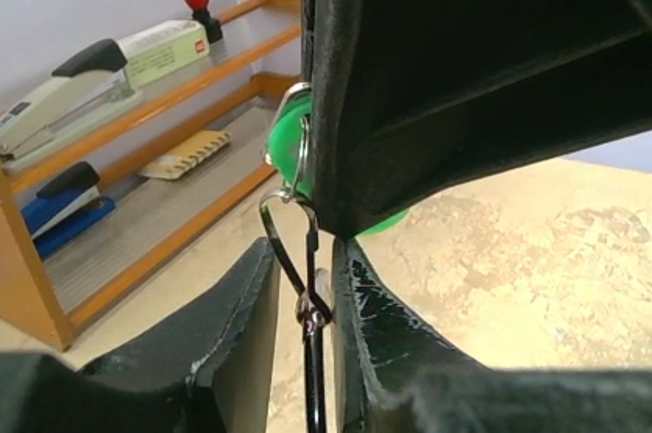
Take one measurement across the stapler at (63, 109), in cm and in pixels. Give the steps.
Real span ~ 5.2 cm
Opposite edges: (47, 81), (79, 136)
Apparent span = sqrt((79 - 47)**2 + (136 - 81)**2) = 64 px
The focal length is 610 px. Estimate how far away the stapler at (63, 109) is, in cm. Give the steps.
Distance = focal length * real span / apparent span = 610 * 5.2 / 64 = 49.6 cm
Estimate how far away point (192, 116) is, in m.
0.830
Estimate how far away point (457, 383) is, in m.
0.034
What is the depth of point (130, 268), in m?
0.562
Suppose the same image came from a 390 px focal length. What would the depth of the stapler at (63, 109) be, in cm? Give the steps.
Distance = focal length * real span / apparent span = 390 * 5.2 / 64 = 31.7 cm
